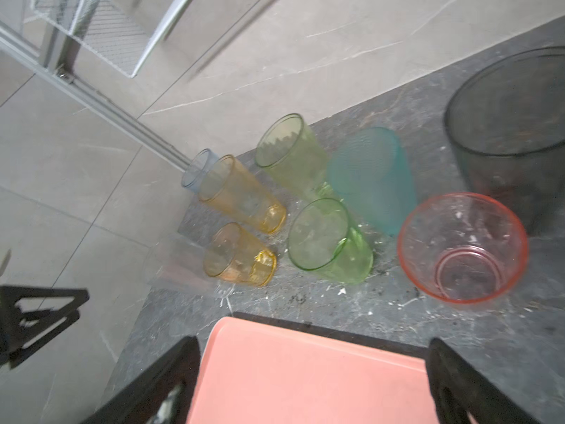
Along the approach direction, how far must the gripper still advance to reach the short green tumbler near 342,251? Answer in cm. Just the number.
13

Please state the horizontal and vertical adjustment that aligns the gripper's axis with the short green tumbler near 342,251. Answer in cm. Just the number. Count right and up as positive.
(+3, -5)

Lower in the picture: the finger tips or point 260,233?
the finger tips

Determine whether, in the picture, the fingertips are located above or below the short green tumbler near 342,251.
below

